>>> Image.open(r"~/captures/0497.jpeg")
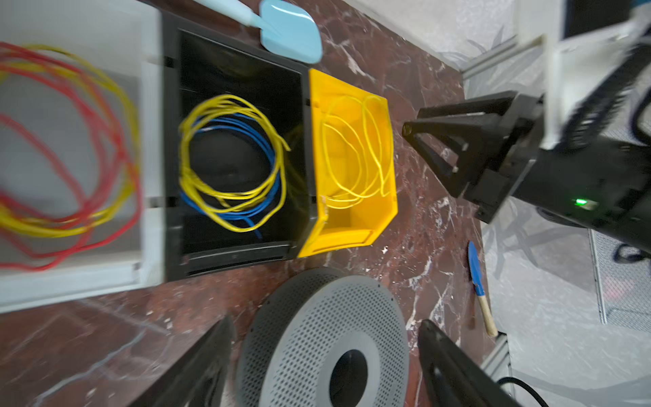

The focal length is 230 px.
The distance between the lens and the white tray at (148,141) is 14.6 cm.
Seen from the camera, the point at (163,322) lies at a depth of 20.4 cm.
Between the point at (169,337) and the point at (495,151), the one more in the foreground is the point at (495,151).
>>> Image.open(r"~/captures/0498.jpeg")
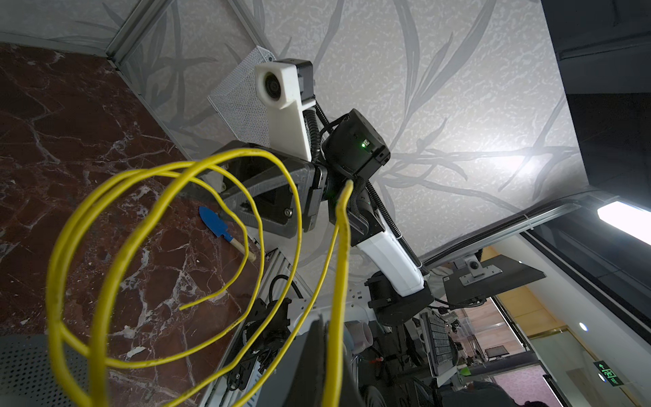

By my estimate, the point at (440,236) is 76.6 cm from the camera.
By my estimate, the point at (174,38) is 63.4 cm from the camera.
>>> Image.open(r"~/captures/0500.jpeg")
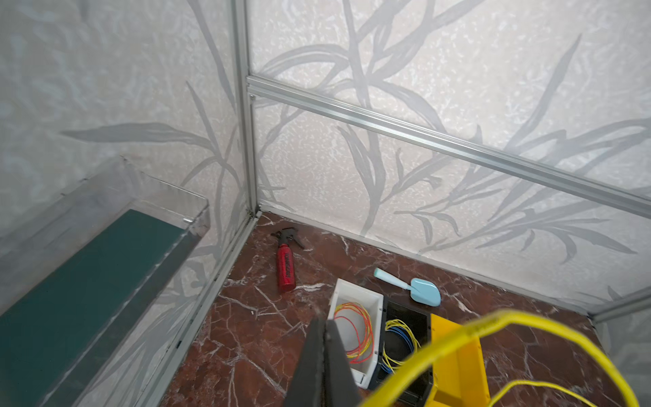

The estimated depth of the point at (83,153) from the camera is 25.7 cm.
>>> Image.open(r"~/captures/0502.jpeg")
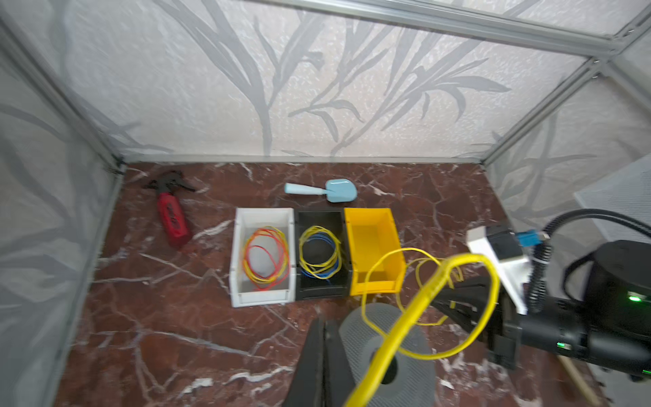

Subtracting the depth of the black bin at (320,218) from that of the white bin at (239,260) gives -8.3 cm.
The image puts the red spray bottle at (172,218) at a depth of 49.2 cm.
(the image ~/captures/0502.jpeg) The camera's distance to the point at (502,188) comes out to 83.6 cm.
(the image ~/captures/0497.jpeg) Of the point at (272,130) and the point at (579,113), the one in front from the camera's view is the point at (579,113).
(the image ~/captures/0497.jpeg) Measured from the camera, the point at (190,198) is 17.9 cm away.
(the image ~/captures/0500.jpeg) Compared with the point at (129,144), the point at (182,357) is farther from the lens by 18.5 cm.
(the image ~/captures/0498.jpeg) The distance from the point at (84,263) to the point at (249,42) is 58.8 cm.
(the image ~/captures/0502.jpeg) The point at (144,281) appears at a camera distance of 46.8 cm.
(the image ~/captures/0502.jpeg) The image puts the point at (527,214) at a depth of 75.8 cm.
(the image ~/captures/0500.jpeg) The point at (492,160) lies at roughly 48.8 cm from the camera.
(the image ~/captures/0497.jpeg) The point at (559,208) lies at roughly 16.4 cm from the camera.
